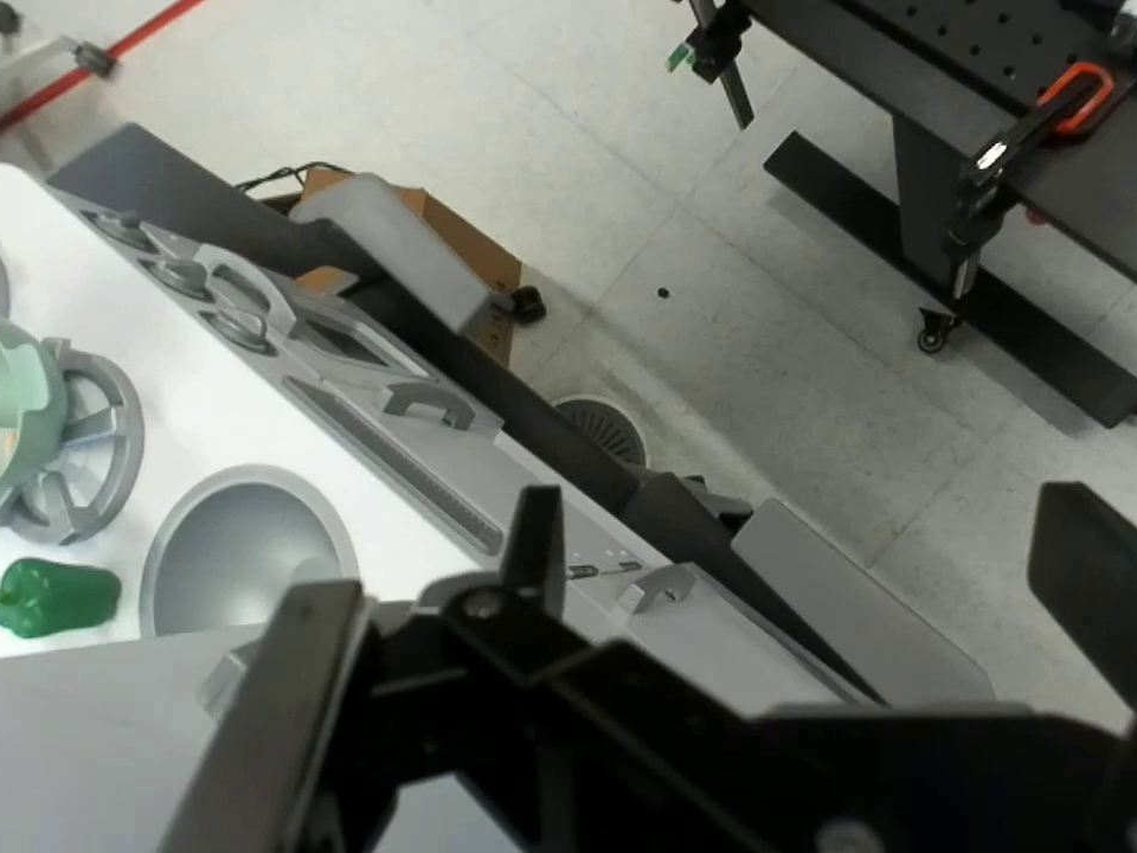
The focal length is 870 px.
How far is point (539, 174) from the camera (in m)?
1.524
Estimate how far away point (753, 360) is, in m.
1.371
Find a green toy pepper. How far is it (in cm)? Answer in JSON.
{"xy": [55, 596], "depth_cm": 49.9}
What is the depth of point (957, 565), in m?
1.241
